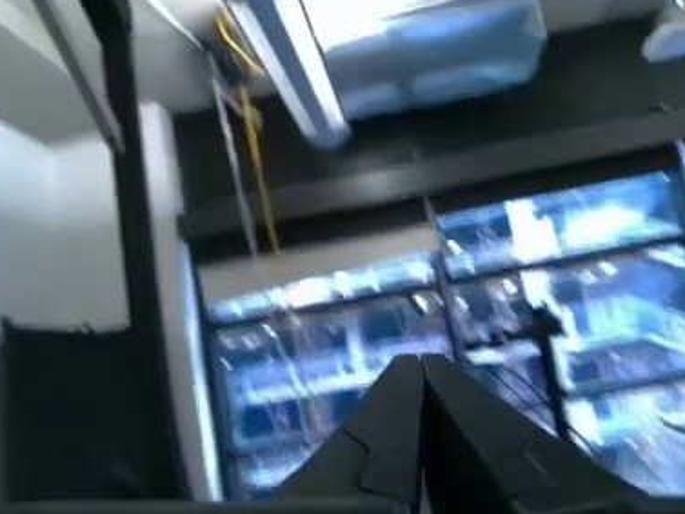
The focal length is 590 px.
Q1. Tell me which of the spot at pixel (x=217, y=204) and the spot at pixel (x=653, y=369) sits nearer to the lens.
A1. The spot at pixel (x=653, y=369).

Q2. Find the real distance, not the image one, between the spot at pixel (x=195, y=373) and the spot at pixel (x=269, y=342). (in meters) No need to be exact.
A2. 0.5 meters.

Q3. How far is the spot at pixel (x=224, y=215) from where the picture was taken in meters? No need to be exact.
A3. 4.2 meters.

Q4. Find the depth of the spot at pixel (x=509, y=282). (in meters) No need to be exact.
A4. 3.9 meters.

Q5. I want to know how far the spot at pixel (x=195, y=373) is from the camera. (in meters) No need to be exact.
A5. 4.0 meters.

Q6. What distance is there between the spot at pixel (x=618, y=280) and the spot at pixel (x=653, y=369) in meters? No need to be exact.
A6. 0.6 meters.

Q7. Give me the depth of the spot at pixel (x=618, y=280). (in meters) No need to be exact.
A7. 3.7 meters.

